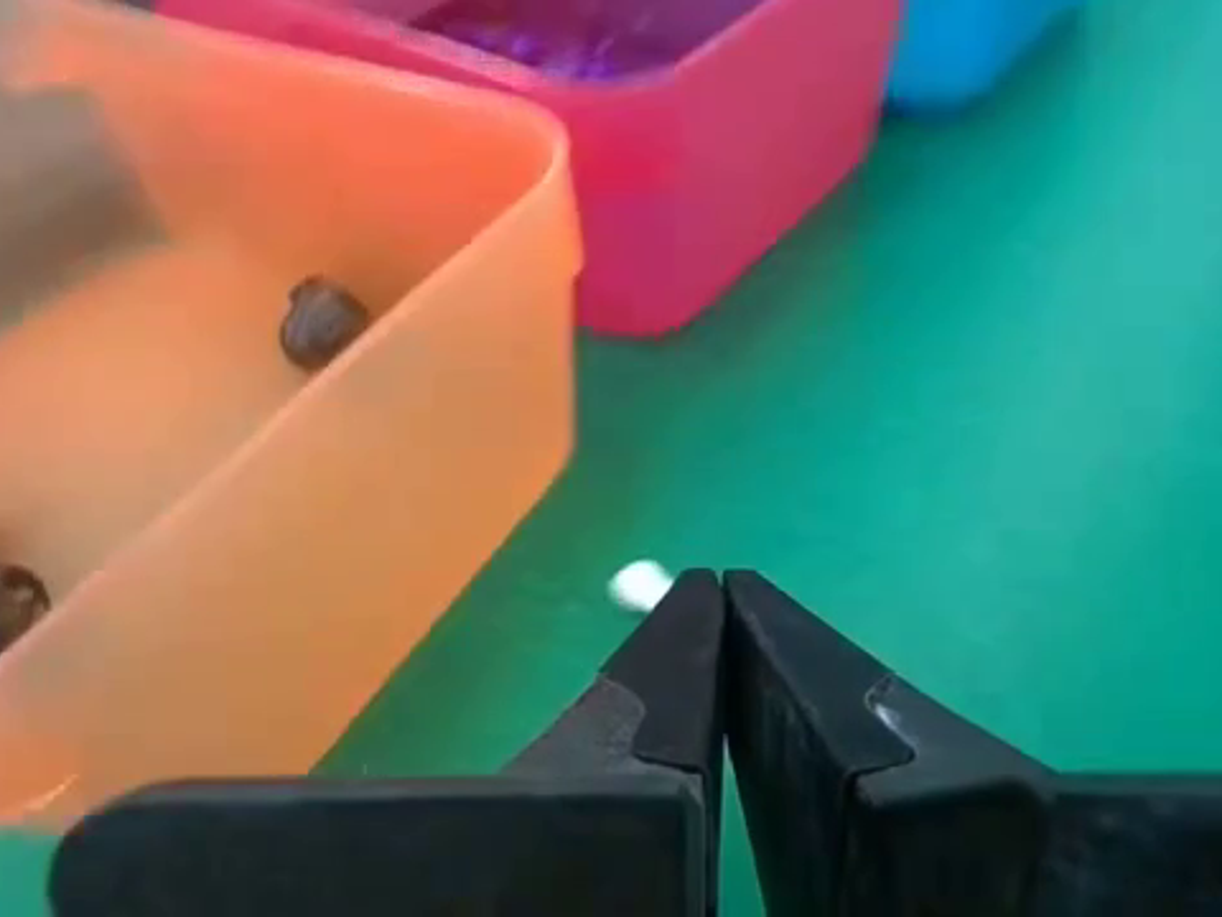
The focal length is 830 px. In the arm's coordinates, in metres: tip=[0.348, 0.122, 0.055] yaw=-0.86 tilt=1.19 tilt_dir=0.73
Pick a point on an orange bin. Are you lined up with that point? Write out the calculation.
Orange bin: pixel (202, 434)
Going straight down, the gripper lands at: (717, 825)
Offset right in the picture ≈ -0.140 m
Offset up in the picture ≈ 0.110 m
Picture right, in the arm's axes = (cos(yaw), sin(yaw)) = (cos(-0.86), sin(-0.86)) = (0.652, -0.758)
Picture up, in the arm's axes = (-sin(yaw), cos(yaw)) = (0.758, 0.652)
Move = offset right × picture right + offset up × picture up = -0.140 × (0.652, -0.758) + 0.110 × (0.758, 0.652) = (-0.008, 0.178) m
Goal = tip + move = (0.348, 0.122) + (-0.008, 0.178) = (0.340, 0.300) m
Distance to move = √((-0.008)² + 0.178²) = 0.178 m
Lined up (within 0.02 m)? 0.178 ≥ 0.02, so no
